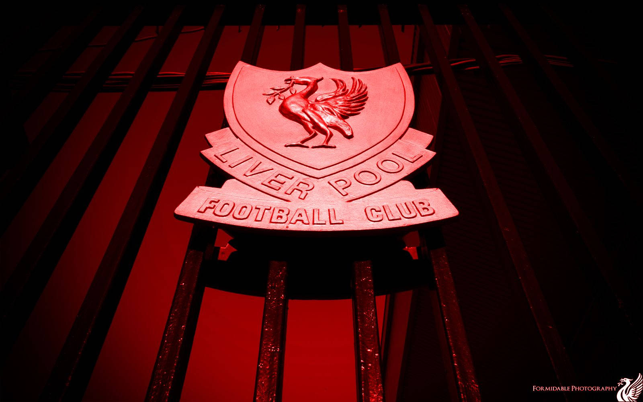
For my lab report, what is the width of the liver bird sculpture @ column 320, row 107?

0.20 m.

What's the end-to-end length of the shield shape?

0.39 m.

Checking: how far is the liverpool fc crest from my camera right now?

1.15 m.

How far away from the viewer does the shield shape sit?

1.27 m.

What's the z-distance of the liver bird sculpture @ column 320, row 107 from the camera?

1.26 m.

